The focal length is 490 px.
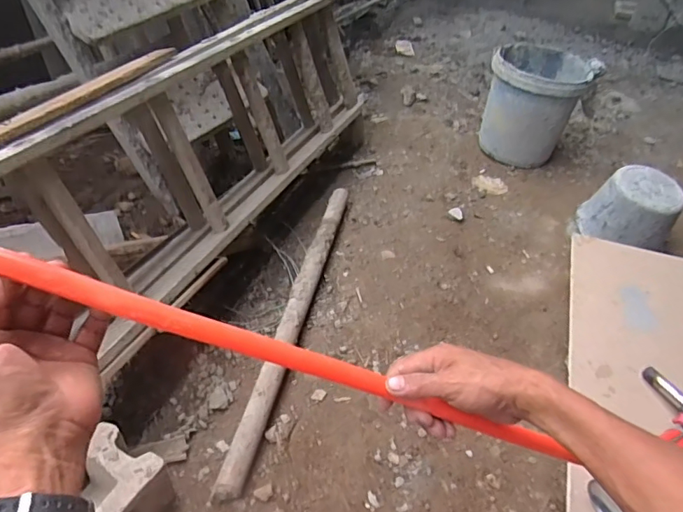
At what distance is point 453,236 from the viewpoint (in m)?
1.353

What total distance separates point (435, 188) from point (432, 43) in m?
1.086

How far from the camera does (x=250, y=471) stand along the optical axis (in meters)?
0.893

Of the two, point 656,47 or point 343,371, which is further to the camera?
point 656,47

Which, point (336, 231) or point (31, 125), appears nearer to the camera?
point (31, 125)

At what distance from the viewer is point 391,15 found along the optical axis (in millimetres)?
2478

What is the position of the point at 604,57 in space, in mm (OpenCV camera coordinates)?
(1221, -922, 2225)

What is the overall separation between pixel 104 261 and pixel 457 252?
852 mm

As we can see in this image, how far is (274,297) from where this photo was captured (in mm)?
1199

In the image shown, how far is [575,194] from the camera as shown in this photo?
1494 mm

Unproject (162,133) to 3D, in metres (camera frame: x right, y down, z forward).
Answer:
(-0.355, -0.245, 0.998)

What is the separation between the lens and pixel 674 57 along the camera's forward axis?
210.2 centimetres

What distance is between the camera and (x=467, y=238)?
1350mm

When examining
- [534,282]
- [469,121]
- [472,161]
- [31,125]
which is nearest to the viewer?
[31,125]

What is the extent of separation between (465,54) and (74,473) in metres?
2.272

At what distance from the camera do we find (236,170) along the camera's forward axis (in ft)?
5.279

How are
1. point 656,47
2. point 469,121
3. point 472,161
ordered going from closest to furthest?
point 472,161
point 469,121
point 656,47

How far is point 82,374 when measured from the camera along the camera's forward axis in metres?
0.394

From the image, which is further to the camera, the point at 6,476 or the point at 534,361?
the point at 534,361

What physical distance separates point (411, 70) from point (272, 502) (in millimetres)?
1732

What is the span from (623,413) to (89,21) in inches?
51.07

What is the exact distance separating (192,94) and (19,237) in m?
0.566

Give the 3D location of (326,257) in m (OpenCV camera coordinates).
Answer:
(-0.037, 0.004, 1.256)
